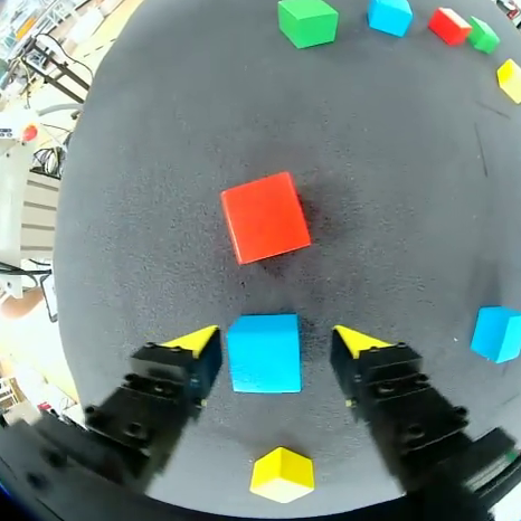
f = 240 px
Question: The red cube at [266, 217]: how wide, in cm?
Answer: 2.9

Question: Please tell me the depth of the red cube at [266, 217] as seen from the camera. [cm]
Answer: 8.6

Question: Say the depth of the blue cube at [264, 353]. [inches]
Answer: 3.3

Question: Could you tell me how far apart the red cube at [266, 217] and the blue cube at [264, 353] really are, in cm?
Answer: 5.2

